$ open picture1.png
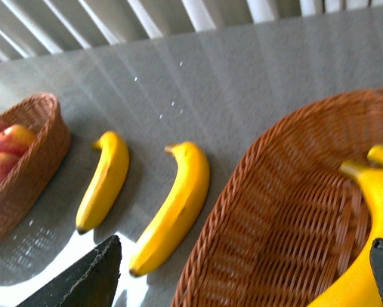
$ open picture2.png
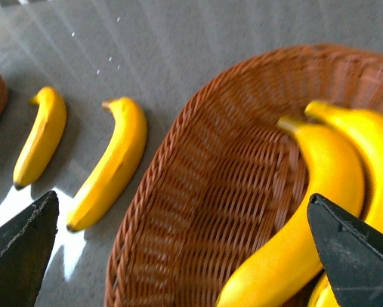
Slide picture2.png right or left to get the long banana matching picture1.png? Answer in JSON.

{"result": "right"}

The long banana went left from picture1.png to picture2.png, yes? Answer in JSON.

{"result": "yes"}

